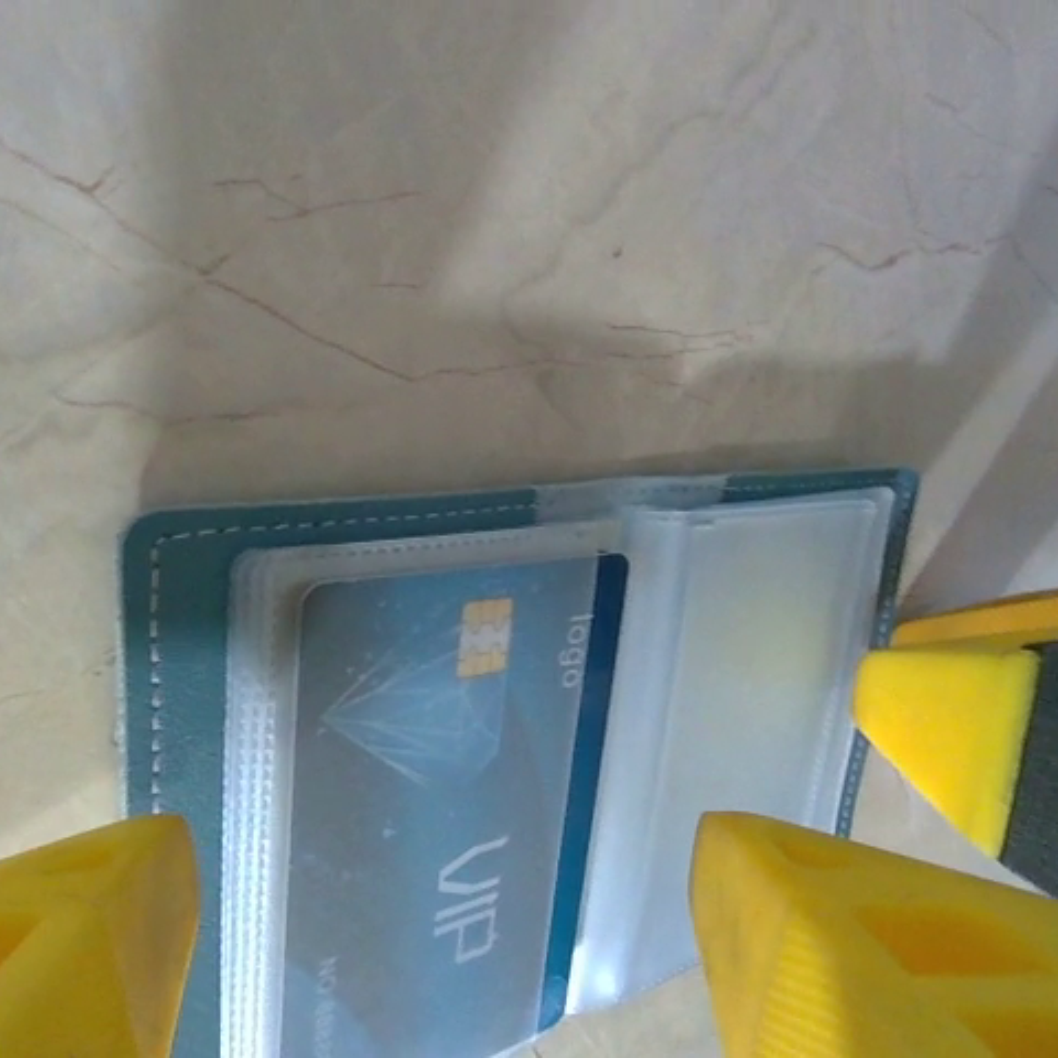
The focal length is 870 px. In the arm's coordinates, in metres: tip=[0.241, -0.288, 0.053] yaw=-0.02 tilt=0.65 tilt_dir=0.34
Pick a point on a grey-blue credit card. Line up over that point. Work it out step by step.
Grey-blue credit card: pixel (439, 682)
Going straight down, the gripper lands at: (332, 768)
Gap right in the picture ≈ 0.017 m
Gap up in the picture ≈ 0.008 m
Picture right, in the arm's axes = (cos(yaw), sin(yaw)) = (cos(-0.02), sin(-0.02)) = (1.000, -0.020)
Picture up, in the arm's axes = (-sin(yaw), cos(yaw)) = (0.020, 1.000)
Move = gap right * picture right + gap up * picture up = 0.017 * (1.000, -0.020) + 0.008 * (0.020, 1.000) = (0.017, 0.008) m
Target = tip + move = (0.241, -0.288) + (0.017, 0.008) = (0.258, -0.280) m
Distance to move = sqrt(0.017^2 + 0.008^2) = 0.019 m
Lined up to begin with (within 0.02 m)? 0.019 < 0.02, so yes
